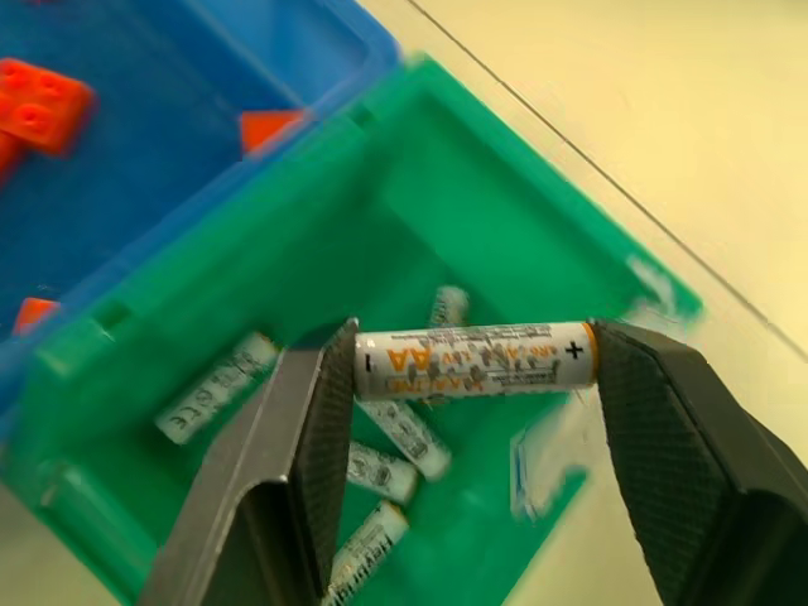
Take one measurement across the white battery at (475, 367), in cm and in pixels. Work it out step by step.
Physical span ≈ 1.3 cm
Opposite edges: (474, 328), (477, 396)
Apparent span = √((477 - 474)² + (396 - 328)²) = 68 px
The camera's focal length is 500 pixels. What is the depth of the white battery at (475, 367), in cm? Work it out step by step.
Depth = focal length × physical span / apparent span = 500 × 1.3 / 68 = 9.6 cm
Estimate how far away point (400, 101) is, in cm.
16.1
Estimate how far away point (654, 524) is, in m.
0.072
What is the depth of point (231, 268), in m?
0.146
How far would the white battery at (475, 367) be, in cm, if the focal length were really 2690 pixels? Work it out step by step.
Depth = focal length × physical span / apparent span = 2690 × 1.3 / 68 = 51.4 cm
